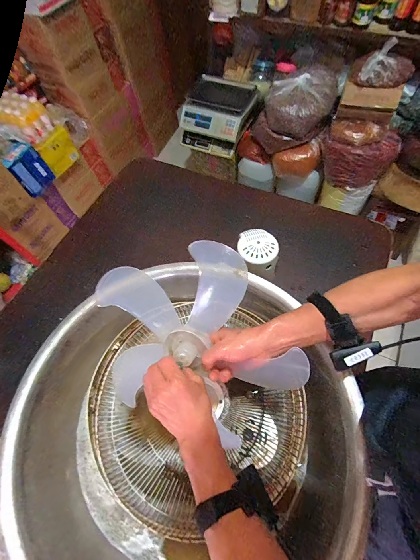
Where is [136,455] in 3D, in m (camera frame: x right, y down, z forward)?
(-0.156, 0.374, 0.581)

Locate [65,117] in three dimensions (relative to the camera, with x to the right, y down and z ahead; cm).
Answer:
(-76.6, -86.1, 144.5)

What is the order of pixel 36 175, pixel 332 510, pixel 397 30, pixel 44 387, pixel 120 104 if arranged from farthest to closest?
pixel 120 104, pixel 36 175, pixel 397 30, pixel 44 387, pixel 332 510

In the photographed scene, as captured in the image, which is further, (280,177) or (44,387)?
(280,177)

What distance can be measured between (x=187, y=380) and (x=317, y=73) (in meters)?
1.361

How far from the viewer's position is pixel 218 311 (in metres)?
0.685

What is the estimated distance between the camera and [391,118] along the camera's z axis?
3.714 feet

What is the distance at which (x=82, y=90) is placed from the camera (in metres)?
1.460

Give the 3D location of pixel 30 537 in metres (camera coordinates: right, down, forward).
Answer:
(-0.284, 0.408, 0.432)

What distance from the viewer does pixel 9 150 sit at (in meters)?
1.212

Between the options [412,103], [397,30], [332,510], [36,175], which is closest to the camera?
[332,510]

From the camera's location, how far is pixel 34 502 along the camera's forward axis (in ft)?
1.529

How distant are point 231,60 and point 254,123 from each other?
0.395 metres

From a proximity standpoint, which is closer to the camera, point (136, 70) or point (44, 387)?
point (44, 387)

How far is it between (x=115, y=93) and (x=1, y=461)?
5.677 ft

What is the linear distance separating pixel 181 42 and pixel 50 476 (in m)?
1.817

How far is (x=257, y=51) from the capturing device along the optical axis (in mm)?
1306

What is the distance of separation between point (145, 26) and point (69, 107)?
22.34 inches

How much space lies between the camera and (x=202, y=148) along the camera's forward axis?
4.838 feet

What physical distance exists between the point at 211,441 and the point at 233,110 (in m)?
1.370

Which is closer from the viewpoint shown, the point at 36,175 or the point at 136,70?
the point at 36,175

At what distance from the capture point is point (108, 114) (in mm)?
1558

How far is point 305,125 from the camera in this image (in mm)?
1189
